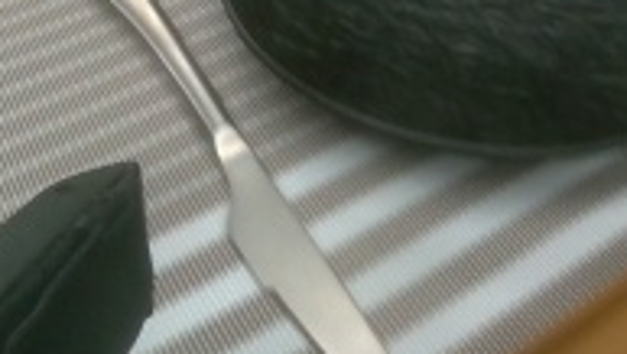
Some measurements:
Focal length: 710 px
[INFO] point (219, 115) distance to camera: 25 centimetres.
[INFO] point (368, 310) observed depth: 20 centimetres.
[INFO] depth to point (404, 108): 22 centimetres.
